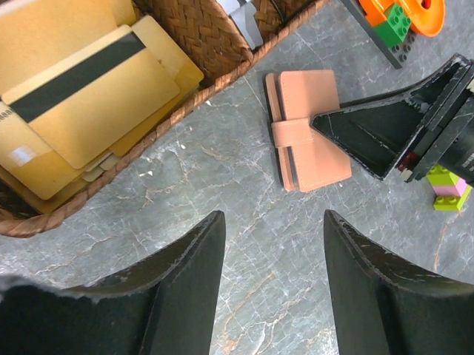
Straight-line range from the fingertips to the green brick @ [398, 15]: 12.2 inches.
